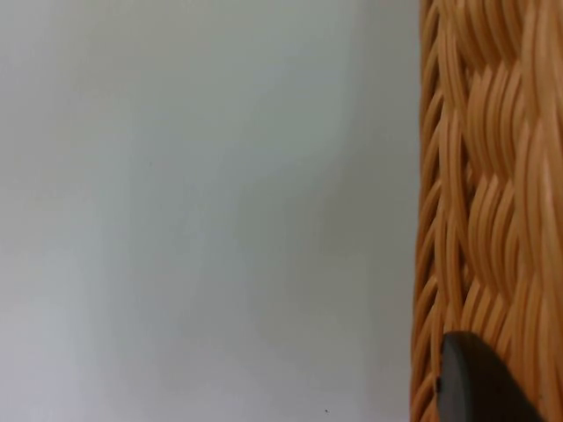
### What distance is pixel (229, 105) from the camera at?
Roughly 24.4cm.

### Looking at this photo, what's the depth of pixel (291, 365)?
Roughly 25.9cm.

### Say which is more distant from the camera: pixel (289, 17) or pixel (10, 360).
Pixel (289, 17).

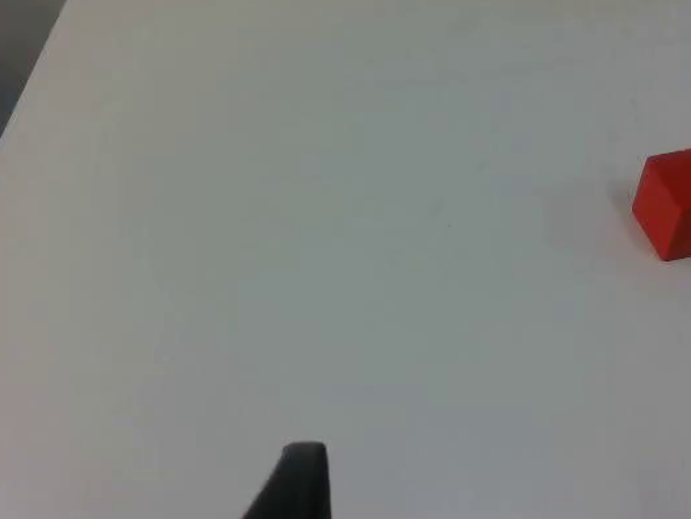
### What distance is pixel (284, 418) from the camera at?
Roughly 44.7cm.

### Looking at this photo, what's the depth of pixel (162, 241)?
Roughly 54.5cm.

### Say which is more distant from the camera: pixel (17, 464) or pixel (385, 79).
Pixel (385, 79).

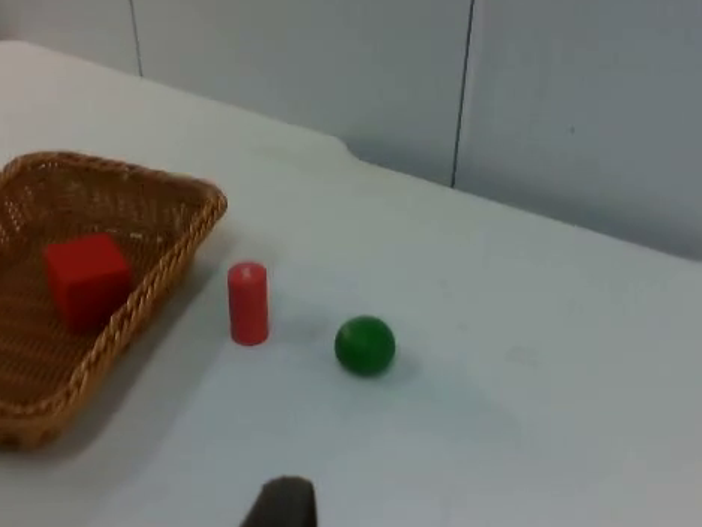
### What distance is pixel (629, 83) from the camera at?
Roughly 79.5cm.

### Looking at this photo, what's the depth of pixel (331, 398)?
Roughly 65.3cm.

